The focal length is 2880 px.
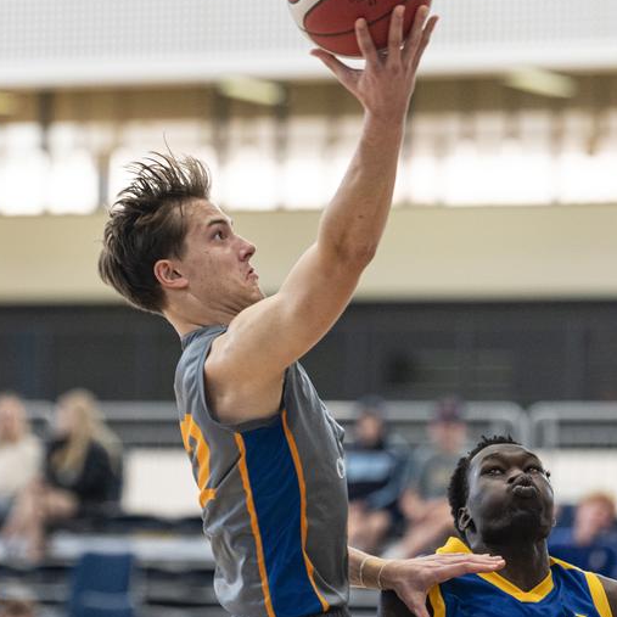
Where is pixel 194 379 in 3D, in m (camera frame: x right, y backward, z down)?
(-0.25, -6.23, 0.15)

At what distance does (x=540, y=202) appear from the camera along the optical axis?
31.7 metres

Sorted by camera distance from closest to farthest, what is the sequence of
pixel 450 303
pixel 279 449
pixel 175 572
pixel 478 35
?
pixel 279 449, pixel 175 572, pixel 478 35, pixel 450 303

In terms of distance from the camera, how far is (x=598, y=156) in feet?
102

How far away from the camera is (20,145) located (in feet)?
112

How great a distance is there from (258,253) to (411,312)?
193cm

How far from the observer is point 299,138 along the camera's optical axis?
107 feet

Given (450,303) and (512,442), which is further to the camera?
(450,303)

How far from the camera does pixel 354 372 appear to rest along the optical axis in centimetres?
3110

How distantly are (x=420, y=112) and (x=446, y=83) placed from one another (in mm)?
449

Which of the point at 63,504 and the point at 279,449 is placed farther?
the point at 63,504

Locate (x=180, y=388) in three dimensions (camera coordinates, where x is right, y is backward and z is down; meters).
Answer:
(-0.28, -6.42, 0.18)

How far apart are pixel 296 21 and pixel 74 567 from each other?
49.3ft

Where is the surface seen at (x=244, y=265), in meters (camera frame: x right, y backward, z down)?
(-0.15, -6.51, -0.10)

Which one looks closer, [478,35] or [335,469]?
[335,469]

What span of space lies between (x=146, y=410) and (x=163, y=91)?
4.91 m

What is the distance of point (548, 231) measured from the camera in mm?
31812

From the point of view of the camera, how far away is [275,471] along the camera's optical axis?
6117 millimetres

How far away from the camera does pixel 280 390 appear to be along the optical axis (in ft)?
19.9

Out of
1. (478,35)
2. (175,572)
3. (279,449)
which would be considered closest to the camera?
(279,449)

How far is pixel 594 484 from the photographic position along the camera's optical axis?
24.2 meters

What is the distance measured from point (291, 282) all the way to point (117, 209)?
1128 millimetres

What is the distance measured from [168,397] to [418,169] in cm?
377
